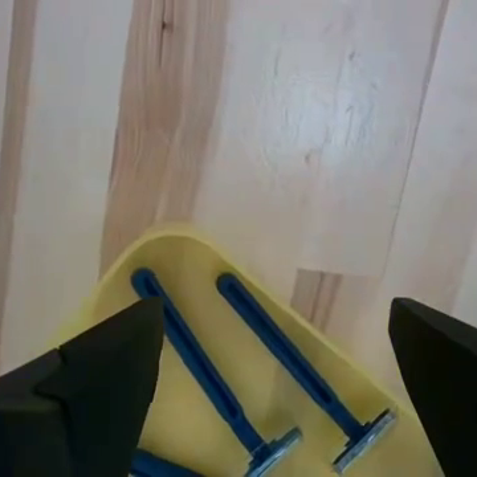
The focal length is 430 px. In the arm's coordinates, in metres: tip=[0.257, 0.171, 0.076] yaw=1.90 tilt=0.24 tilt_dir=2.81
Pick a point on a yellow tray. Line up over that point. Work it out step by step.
Yellow tray: at (198, 286)
Going straight down, the gripper lands at: (233, 247)
Gap right in the picture ≈ -0.017 m
Gap up in the picture ≈ -0.018 m
Picture right, in the arm's axes = (cos(yaw), sin(yaw)) = (cos(1.90), sin(1.90)) = (-0.323, 0.946)
Picture up, in the arm's axes = (-sin(yaw), cos(yaw)) = (-0.946, -0.323)
Move = gap right · picture right + gap up · picture up = -0.017 · (-0.323, 0.946) + (-0.018) · (-0.946, -0.323) = (0.023, -0.010) m
Goal = tip + move = (0.257, 0.171) + (0.023, -0.010) = (0.280, 0.161) m
Length of the move = √(0.023² + (-0.010)²) = 0.025 m
Already lined up (within 0.02 m)? 0.025 ≥ 0.02, so no
